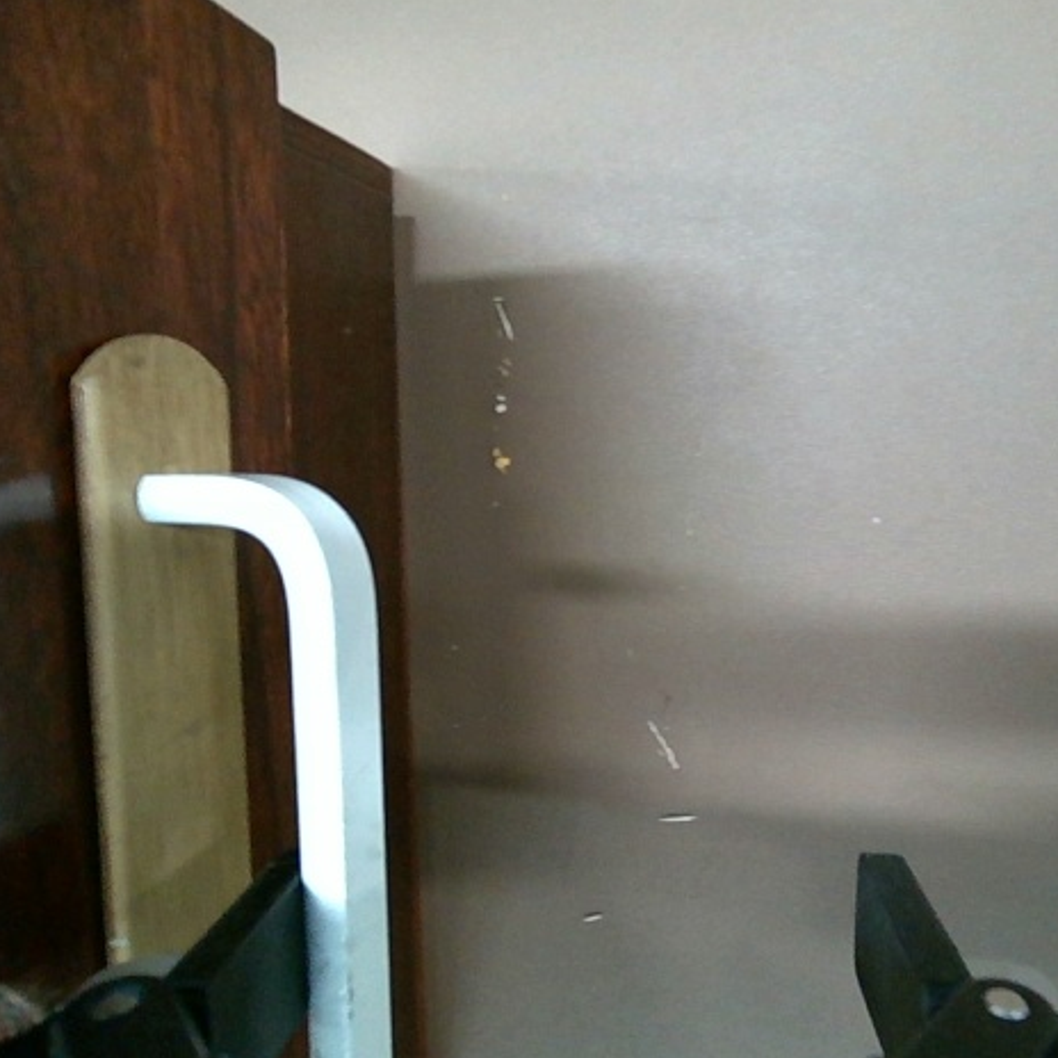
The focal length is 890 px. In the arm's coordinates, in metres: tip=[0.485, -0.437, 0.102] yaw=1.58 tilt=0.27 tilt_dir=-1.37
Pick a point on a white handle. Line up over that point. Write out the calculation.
White handle: pixel (306, 530)
Spot straight below the gripper: (715, 693)
Gap right in the image ≈ -0.032 m
Gap up in the image ≈ 0.068 m
Image right, in the arm's axes = (cos(yaw), sin(yaw)) = (cos(1.58), sin(1.58)) = (-0.009, 1.000)
Image up, in the arm's axes = (-sin(yaw), cos(yaw)) = (-1.000, -0.009)
Move = gap right × image right + gap up × image up = -0.032 × (-0.009, 1.000) + 0.068 × (-1.000, -0.009) = (-0.068, -0.033) m
Target = tip + move = (0.485, -0.437) + (-0.068, -0.033) = (0.417, -0.470) m
Length of the move = √((-0.068)² + (-0.033)²) = 0.076 m
Lined up before the move (within 0.02 m)? 0.076 ≥ 0.02, so no
